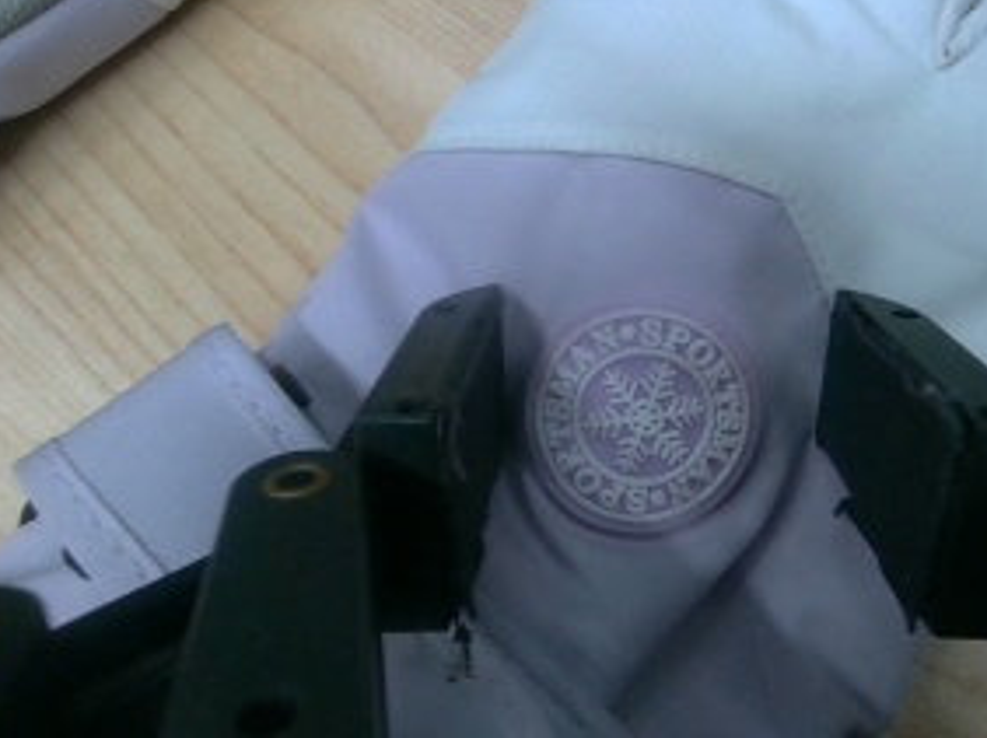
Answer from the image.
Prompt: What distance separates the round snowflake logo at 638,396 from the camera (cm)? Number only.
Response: 9.8

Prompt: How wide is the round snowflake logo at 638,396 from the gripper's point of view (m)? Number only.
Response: 0.028

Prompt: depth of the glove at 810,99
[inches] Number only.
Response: 4.5

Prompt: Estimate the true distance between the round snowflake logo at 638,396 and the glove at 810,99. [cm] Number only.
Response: 5.4

